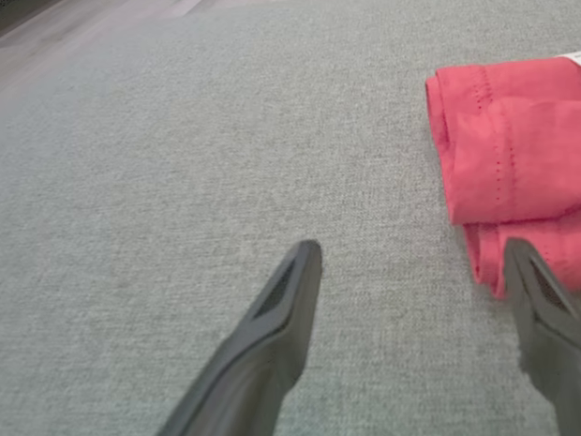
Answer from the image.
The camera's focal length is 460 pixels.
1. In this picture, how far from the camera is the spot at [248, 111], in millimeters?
232 millimeters
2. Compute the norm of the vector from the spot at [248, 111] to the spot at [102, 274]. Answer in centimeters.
9.8 centimeters
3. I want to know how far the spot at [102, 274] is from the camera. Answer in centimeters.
18.0 centimeters
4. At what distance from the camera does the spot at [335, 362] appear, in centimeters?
12.7 centimeters
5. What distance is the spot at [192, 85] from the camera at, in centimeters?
27.7 centimeters
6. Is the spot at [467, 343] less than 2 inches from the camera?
no
